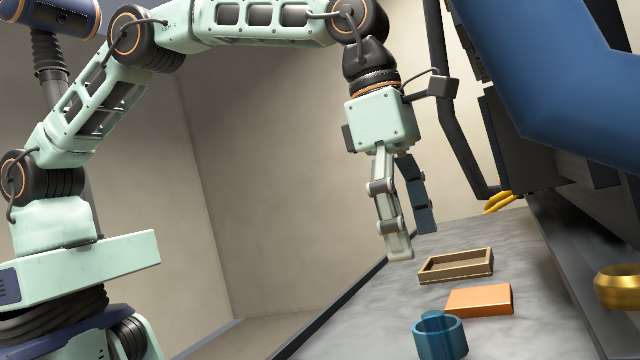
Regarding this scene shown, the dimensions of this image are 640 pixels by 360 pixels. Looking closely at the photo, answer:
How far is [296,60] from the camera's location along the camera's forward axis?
3.68m

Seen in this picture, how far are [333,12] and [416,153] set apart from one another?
2922mm

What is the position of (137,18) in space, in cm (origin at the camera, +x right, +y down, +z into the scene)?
(-26.8, -23.7, 57.2)

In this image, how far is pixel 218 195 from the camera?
4.18 meters

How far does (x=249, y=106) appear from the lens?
12.916 ft

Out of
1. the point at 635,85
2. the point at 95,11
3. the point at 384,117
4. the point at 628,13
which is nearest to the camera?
the point at 635,85

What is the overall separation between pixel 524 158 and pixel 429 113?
8.371 feet

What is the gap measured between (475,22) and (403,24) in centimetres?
330.5

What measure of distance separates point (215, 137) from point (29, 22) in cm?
331.1

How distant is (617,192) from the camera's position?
18.09 inches

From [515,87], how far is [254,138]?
382.5 centimetres

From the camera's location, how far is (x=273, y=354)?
612mm

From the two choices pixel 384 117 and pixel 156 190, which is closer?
pixel 384 117

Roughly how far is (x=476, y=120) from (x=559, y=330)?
279.0 cm

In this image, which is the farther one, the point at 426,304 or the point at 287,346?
the point at 426,304

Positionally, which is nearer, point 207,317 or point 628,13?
point 628,13

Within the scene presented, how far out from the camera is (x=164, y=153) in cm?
391.5

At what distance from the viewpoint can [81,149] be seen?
70.1 cm

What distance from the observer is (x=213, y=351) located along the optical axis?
3305mm

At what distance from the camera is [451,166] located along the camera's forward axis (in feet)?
10.34

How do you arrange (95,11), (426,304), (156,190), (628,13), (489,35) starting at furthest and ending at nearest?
(156,190) > (95,11) > (426,304) > (628,13) > (489,35)

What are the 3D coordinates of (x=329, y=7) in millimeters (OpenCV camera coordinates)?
(11, -203, 459)

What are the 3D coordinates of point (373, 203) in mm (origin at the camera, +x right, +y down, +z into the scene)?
(473, 208, 3449)
